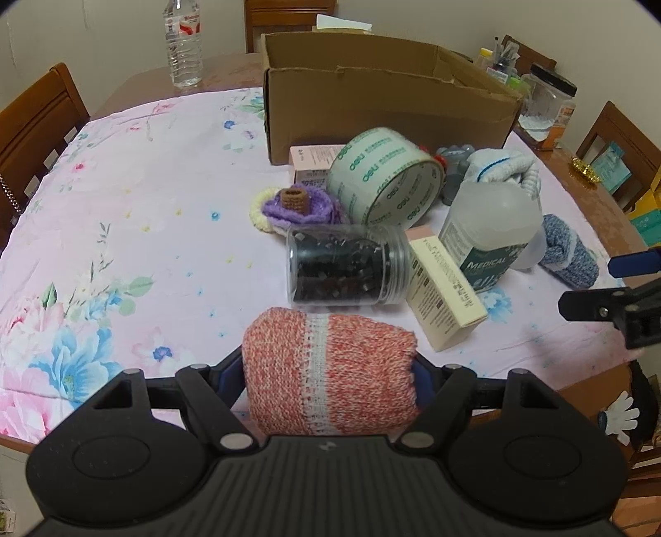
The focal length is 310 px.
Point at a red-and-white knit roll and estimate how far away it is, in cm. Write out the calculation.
Pixel: (330, 371)
Endpoints: (244, 371), (411, 371)
Apparent size = 411 - 244 = 167 px
Real size ≈ 7.0 cm
Depth = focal length × real size / apparent size = 310 × 7.0 / 167 = 13.0 cm
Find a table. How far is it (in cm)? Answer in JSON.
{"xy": [123, 215], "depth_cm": 24.8}
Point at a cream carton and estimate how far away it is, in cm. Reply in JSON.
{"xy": [444, 289], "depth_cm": 18.0}
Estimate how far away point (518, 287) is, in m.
0.236
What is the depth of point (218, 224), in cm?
25.1
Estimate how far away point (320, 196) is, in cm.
21.9
